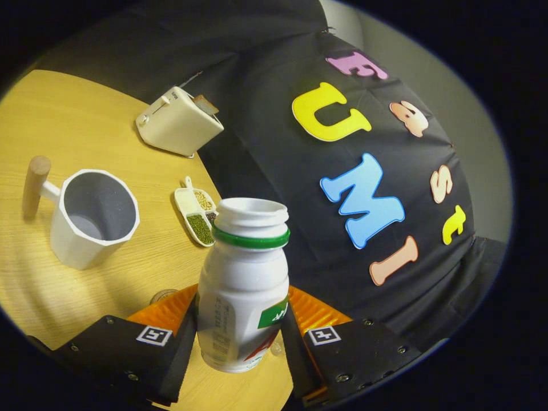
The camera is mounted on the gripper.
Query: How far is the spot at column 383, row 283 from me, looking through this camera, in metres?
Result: 0.686
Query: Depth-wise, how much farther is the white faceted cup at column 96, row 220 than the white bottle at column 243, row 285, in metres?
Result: 0.056
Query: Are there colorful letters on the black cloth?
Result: Yes
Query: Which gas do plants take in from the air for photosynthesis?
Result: Carbon dioxide
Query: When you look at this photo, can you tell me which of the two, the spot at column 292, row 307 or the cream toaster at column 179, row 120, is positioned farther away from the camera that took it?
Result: cream toaster at column 179, row 120
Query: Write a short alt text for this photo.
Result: A gripper holds a small bottle above a wooden table, with kitchen items and colorful letters on black cloth nearby.
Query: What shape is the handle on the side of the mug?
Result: Cylindrical
